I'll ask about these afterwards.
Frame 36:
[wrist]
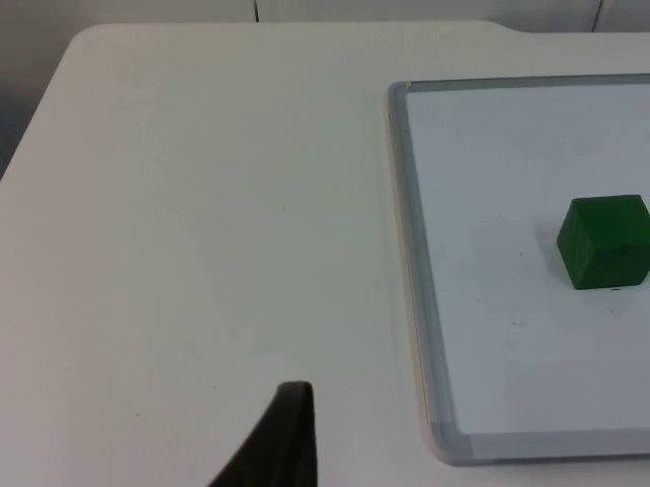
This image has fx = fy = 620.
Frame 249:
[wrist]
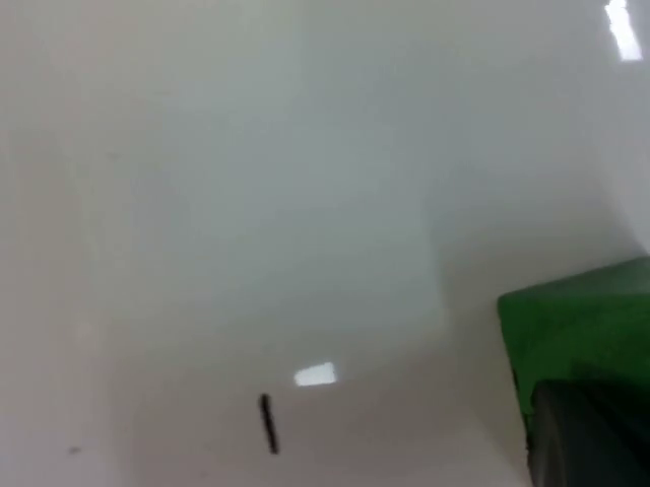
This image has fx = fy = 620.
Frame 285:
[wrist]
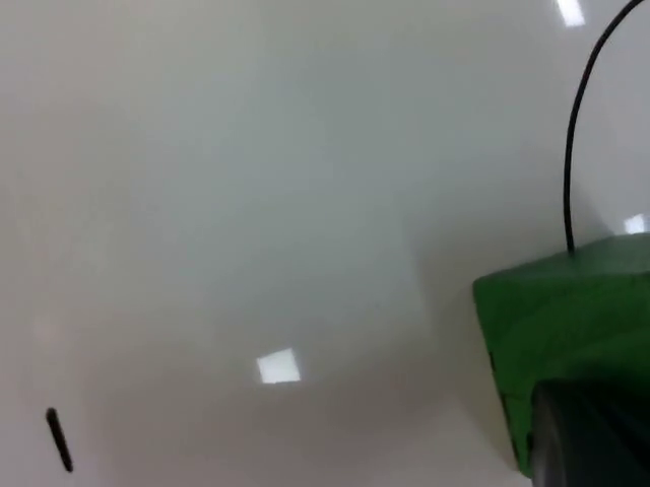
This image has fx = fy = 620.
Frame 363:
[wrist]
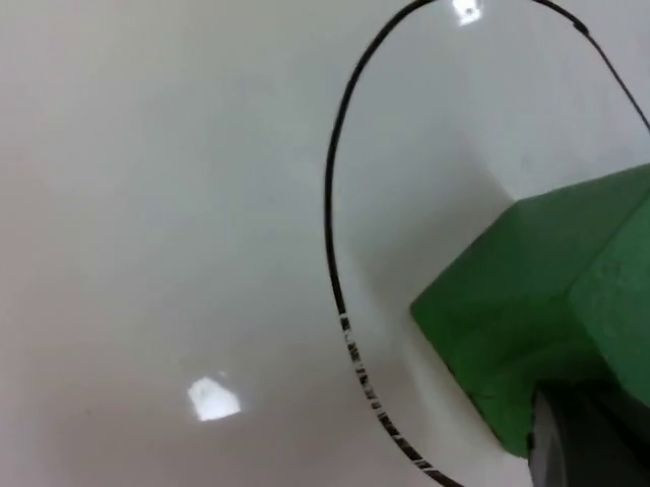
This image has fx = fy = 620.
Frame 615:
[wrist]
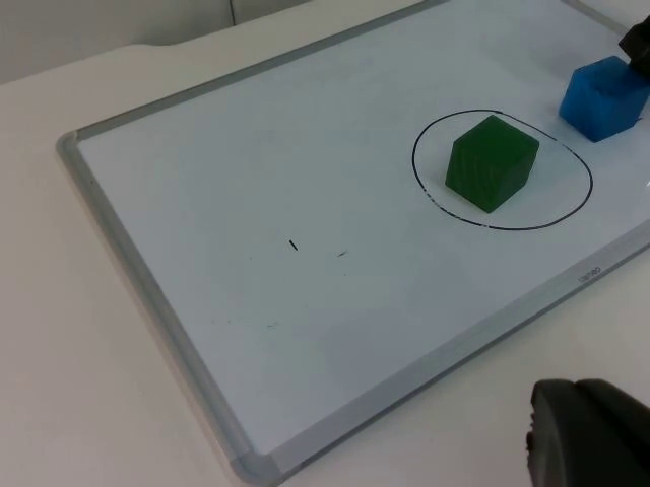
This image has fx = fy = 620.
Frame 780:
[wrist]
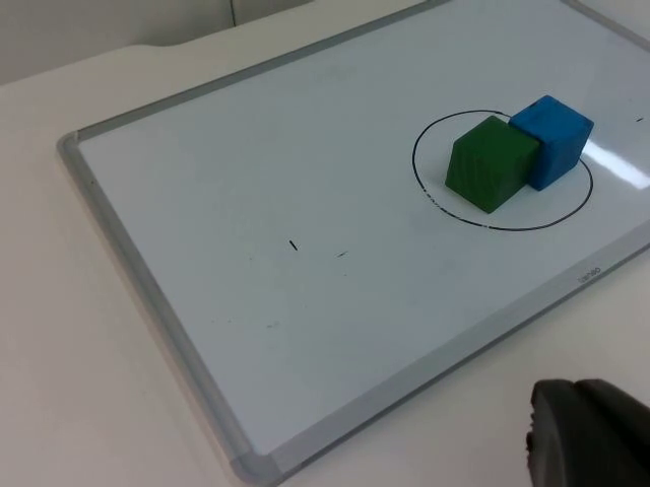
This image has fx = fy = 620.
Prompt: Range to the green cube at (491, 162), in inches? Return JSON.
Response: {"value_in": 19.0}

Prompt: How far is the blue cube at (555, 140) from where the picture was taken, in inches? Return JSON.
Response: {"value_in": 19.5}

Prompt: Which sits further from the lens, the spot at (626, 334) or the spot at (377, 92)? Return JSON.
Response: {"value": "spot at (377, 92)"}

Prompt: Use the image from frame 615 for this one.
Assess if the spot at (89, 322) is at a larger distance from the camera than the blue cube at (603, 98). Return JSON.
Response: {"value": false}

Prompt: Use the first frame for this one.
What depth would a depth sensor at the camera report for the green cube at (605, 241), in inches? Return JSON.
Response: {"value_in": 16.7}

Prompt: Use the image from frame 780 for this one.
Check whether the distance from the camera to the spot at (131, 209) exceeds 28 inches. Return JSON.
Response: {"value": false}

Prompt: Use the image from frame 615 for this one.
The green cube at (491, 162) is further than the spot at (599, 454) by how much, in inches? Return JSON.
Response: {"value_in": 15.5}

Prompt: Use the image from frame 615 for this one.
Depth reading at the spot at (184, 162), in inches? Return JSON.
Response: {"value_in": 22.2}

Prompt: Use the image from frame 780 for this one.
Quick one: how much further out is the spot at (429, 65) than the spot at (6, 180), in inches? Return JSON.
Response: {"value_in": 3.9}

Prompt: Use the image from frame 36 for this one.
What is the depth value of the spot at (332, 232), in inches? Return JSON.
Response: {"value_in": 19.9}

